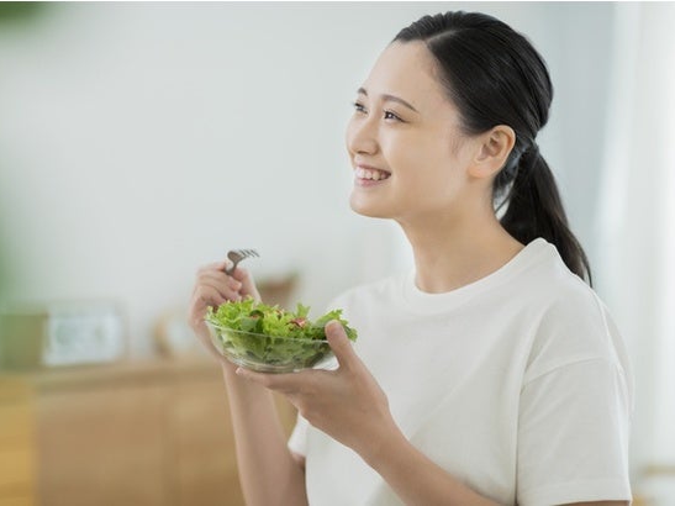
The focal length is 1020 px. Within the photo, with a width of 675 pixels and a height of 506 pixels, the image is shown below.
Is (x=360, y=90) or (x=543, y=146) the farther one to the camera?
(x=543, y=146)

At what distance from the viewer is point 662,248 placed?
3.77 meters

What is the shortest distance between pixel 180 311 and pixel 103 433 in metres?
0.62

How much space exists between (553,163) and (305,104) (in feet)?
3.51

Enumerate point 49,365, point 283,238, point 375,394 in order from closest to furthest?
point 375,394 < point 49,365 < point 283,238

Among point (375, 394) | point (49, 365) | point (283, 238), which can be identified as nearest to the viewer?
point (375, 394)

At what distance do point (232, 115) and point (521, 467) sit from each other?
3.06 meters

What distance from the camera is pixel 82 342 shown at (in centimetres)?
372

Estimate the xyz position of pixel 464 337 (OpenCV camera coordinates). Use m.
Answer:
(0.18, 0.12, 1.46)

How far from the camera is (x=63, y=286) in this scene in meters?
3.89

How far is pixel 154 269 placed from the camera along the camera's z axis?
13.3 ft

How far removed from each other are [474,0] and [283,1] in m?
0.79

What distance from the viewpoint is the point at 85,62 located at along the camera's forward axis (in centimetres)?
390

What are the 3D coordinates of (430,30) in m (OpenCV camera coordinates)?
(0.13, -0.32, 1.47)

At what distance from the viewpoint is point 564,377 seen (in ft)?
4.27

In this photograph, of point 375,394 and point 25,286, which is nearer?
point 375,394

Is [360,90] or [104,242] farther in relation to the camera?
[104,242]

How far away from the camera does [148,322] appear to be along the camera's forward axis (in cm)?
403

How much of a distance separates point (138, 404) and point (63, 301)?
0.53m

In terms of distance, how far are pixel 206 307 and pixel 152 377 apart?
218cm

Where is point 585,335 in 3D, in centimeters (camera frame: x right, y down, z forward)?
(32, 11, 132)

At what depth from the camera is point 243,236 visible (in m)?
4.24

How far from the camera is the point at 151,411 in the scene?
3698mm
